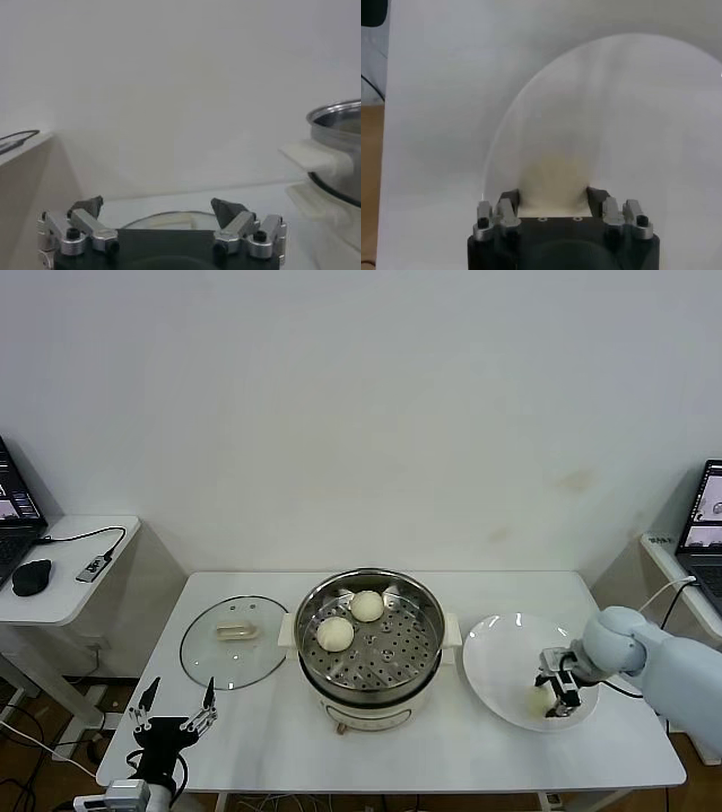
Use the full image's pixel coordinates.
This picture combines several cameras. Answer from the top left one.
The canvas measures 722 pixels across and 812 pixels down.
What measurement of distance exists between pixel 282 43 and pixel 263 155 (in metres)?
0.26

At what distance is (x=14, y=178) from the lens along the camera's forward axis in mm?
707

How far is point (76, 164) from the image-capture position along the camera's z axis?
2.302 ft

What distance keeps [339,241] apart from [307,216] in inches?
2.11

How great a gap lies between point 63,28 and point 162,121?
320mm

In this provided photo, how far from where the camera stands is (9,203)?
72.2 cm

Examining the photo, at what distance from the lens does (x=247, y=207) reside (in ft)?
2.03

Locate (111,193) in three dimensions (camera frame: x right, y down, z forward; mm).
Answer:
(-179, 150, 719)

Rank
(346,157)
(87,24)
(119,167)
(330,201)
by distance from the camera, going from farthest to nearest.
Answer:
1. (119,167)
2. (87,24)
3. (330,201)
4. (346,157)

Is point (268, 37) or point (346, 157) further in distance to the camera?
point (268, 37)

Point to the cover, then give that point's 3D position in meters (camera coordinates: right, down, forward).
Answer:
(168, 218), at (-0.026, 0.173, 0.594)

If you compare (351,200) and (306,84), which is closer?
(351,200)

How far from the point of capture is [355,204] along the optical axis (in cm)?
30.5

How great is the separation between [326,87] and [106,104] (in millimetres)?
511

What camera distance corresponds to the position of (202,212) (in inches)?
23.80

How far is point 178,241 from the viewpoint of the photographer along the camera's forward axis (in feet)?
0.54

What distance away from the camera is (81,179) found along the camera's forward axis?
0.71 m

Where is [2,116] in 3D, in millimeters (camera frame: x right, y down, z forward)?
(-453, -47, 671)
